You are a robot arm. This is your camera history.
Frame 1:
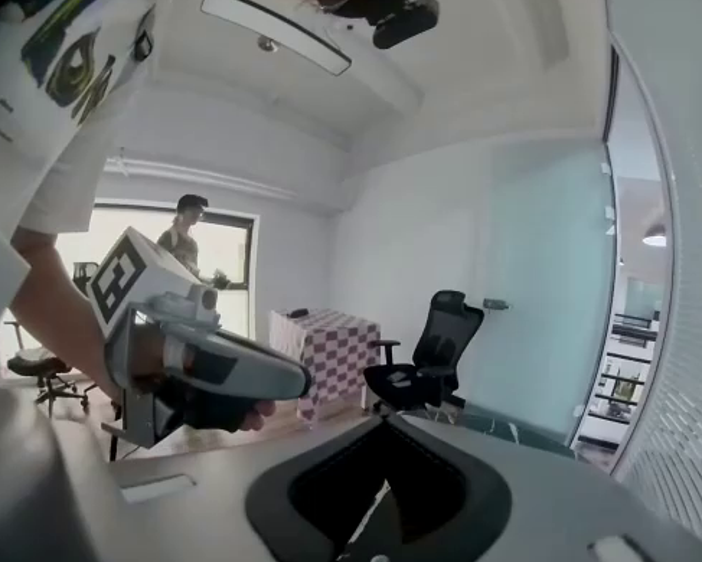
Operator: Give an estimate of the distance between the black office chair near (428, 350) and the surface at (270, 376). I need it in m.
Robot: 1.67
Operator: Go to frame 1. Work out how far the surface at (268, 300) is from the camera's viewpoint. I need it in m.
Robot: 2.96
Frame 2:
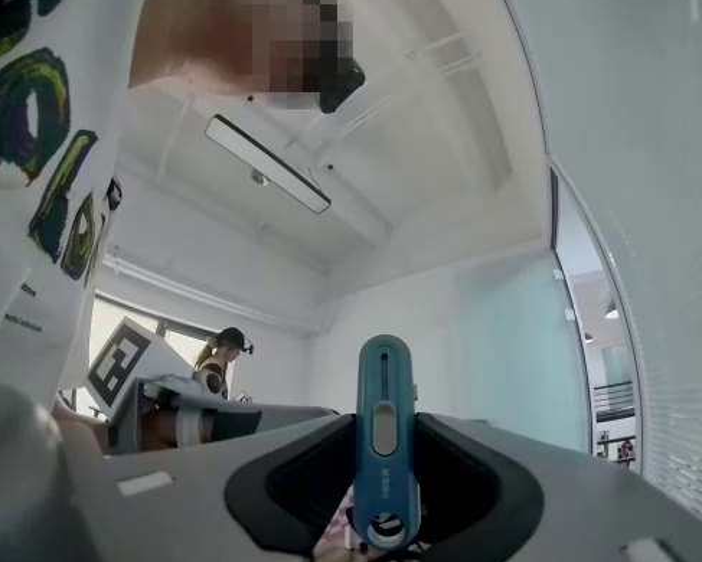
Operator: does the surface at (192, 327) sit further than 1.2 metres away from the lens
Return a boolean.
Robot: True
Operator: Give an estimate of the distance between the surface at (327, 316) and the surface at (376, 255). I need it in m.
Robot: 1.12
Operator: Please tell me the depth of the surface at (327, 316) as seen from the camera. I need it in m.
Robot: 3.16
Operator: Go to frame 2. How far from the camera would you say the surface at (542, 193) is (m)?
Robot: 1.13
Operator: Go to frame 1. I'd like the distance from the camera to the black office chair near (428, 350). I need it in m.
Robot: 1.58
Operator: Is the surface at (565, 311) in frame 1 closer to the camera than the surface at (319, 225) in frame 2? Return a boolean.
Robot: True
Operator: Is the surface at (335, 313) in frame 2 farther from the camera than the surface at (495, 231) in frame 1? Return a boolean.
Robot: True
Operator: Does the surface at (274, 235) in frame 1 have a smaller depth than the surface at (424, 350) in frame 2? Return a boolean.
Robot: False
